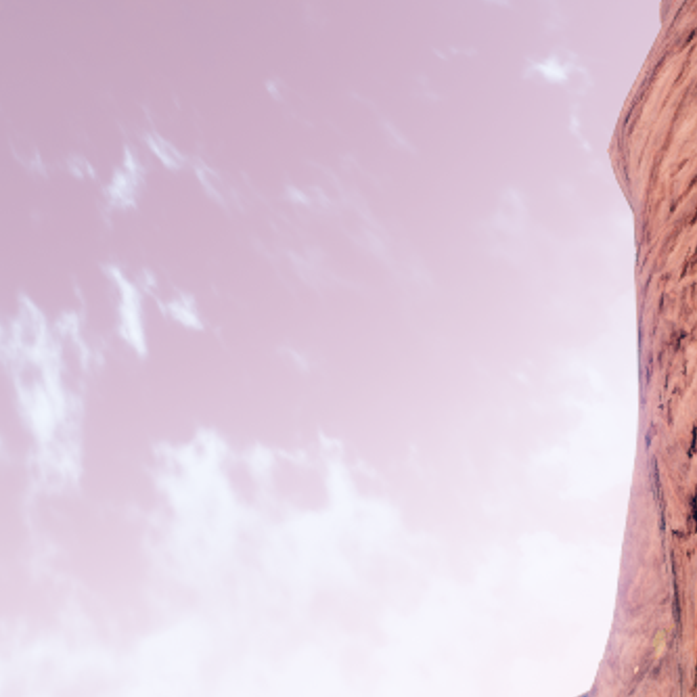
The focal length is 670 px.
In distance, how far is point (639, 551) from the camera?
1877cm

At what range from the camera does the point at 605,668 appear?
19.5 metres

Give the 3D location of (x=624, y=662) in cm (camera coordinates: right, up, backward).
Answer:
(814, -912, -1785)

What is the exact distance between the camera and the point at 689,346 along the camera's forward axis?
5216 millimetres

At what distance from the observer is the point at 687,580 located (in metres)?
5.20

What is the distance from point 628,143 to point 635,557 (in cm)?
1432

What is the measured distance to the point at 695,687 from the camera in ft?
15.3

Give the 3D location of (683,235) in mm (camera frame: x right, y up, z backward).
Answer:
(3223, 1062, -5976)

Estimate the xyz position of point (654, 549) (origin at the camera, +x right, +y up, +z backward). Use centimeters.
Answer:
(903, -587, -1798)

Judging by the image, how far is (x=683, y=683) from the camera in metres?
5.40

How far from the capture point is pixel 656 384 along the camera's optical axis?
19.5 feet

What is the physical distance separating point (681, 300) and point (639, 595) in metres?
16.0

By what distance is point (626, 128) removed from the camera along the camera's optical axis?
9.68 m

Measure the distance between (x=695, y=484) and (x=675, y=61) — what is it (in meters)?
5.99

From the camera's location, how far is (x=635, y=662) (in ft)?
56.1
